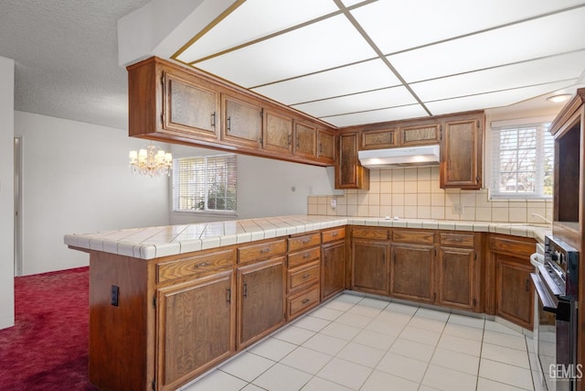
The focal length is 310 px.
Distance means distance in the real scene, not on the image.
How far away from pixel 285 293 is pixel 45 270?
4241mm

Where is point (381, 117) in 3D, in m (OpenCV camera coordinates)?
(1.04, -0.91, 3.65)

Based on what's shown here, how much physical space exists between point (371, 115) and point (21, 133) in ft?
16.2

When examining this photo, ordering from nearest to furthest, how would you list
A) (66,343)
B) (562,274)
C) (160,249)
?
(562,274) < (160,249) < (66,343)

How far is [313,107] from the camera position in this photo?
3.27m

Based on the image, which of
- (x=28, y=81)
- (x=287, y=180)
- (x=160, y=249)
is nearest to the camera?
(x=160, y=249)

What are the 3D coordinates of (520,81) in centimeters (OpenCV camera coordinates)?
(182, -91, 249)

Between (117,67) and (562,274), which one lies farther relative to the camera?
(117,67)

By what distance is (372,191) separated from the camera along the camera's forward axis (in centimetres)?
424

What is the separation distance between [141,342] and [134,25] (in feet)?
6.48

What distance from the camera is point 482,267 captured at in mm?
3113

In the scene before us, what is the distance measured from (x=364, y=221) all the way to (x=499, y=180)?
5.20 feet

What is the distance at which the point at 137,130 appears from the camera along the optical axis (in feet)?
7.16

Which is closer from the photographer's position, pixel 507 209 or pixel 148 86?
pixel 148 86

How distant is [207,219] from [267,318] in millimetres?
3829

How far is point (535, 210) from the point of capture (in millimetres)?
3281

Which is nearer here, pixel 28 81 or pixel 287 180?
pixel 28 81

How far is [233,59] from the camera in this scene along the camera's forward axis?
212 cm

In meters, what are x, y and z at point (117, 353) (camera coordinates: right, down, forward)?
(-1.04, 0.94, 1.85)

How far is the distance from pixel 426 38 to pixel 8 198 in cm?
374

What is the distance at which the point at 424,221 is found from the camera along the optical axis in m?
3.54

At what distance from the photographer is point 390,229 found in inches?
139

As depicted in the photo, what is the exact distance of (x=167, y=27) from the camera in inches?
71.5
